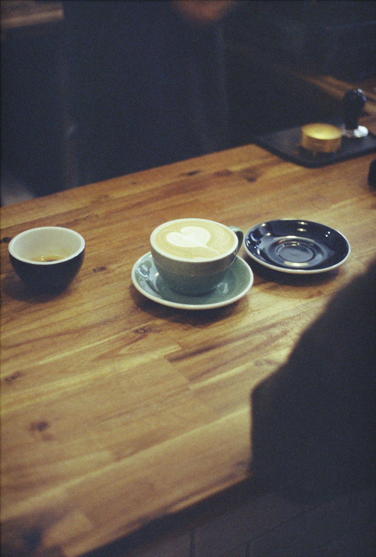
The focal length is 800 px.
Prompt: The small ceramic bowl at (47, 257) — depth (inches)? Use a full sentence.
Response: Relative to the camera, the small ceramic bowl at (47, 257) sits at a depth of 40.1 inches.

Prompt: Which is farther away in this picture, the cappuccino cup at (194, 254) or the black handle object at (352, 107)? Use a full sentence.
Response: Of the cappuccino cup at (194, 254) and the black handle object at (352, 107), the one farther from the camera is the black handle object.

Prompt: depth check: the spot at pixel (181, 132) vs the spot at pixel (297, 304), which is farther
Use a full sentence.
Response: In terms of distance to the camera, between the spot at pixel (181, 132) and the spot at pixel (297, 304) the larger belongs to the spot at pixel (181, 132).

Prompt: What's the spatial distance between the black handle object at (352, 107) and the navy blue saucer at (297, 245) (inches)? Use a full sentence.
Response: The direct distance between the black handle object at (352, 107) and the navy blue saucer at (297, 245) works out to 17.8 inches.

Prompt: Between the spot at pixel (140, 33) and the navy blue saucer at (297, 245), which is at greater depth? Use a full sentence.
Response: Depth comparison of the spot at pixel (140, 33) and the navy blue saucer at (297, 245): the farther is the spot at pixel (140, 33).

Prompt: From this vantage point, how far off is the spot at pixel (69, 314) (inches)? Use a full sentence.
Response: From the lens, the spot at pixel (69, 314) is about 37.4 inches away.

